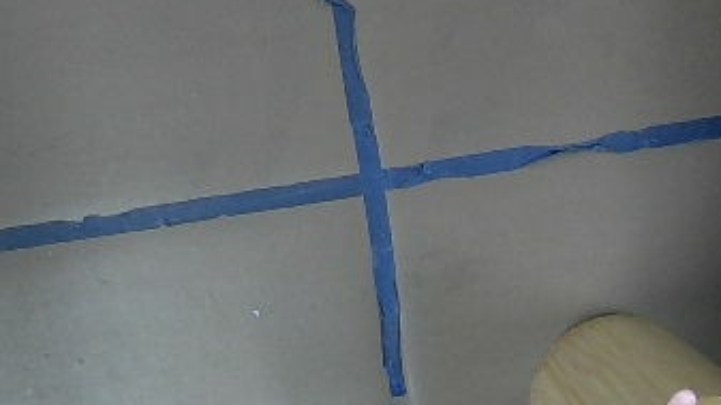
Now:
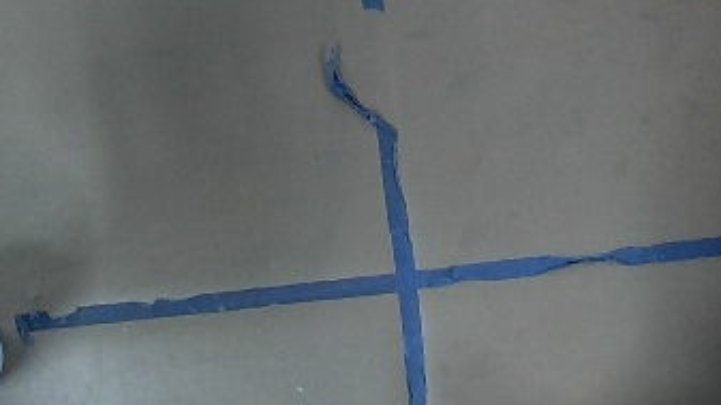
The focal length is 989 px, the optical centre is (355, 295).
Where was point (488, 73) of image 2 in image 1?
out of view
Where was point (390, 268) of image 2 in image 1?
[353, 168]
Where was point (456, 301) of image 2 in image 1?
[429, 202]
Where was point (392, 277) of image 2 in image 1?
[355, 178]
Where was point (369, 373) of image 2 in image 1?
[333, 291]
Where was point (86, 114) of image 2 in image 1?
out of view
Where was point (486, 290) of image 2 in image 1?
[462, 188]
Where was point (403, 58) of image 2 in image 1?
out of view
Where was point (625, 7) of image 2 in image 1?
out of view
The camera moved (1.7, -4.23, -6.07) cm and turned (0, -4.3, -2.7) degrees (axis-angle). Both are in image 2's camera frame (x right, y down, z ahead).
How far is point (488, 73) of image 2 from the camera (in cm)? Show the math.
Match in image 1: out of view, so can't triangulate
Estimated depth ≈ 48.1 cm
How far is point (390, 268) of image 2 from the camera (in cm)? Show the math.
Match in image 1: (353, 168)
Lens distortion: small
Without the rotation = (353, 168) rotated by (0, 4.3, 2.7) degrees = (433, 169)
Shift in y = 169 - 268 = -99 px
Pixels from centre = 169 - 295 = -126 px
Depth = (focal length * move down - pixels from centre * move ahead) / shift = (989 * (-4.23) - (-126) * (-6.07)) / (-99) = (-4183.47 - 764.82) / (-99) = -4948.29 / (-99) = 50.0 cm
